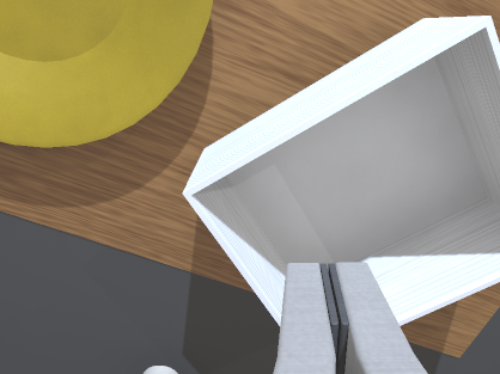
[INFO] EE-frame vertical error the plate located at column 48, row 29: 5 centimeters up.
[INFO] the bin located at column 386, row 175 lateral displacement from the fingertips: 6 centimeters to the right.
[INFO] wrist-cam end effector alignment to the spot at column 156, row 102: 7 centimeters to the left; 2 centimeters up.
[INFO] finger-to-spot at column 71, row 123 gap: 18 centimeters.
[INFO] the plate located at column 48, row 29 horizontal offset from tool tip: 12 centimeters to the left.
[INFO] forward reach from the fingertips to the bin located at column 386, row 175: 16 centimeters.
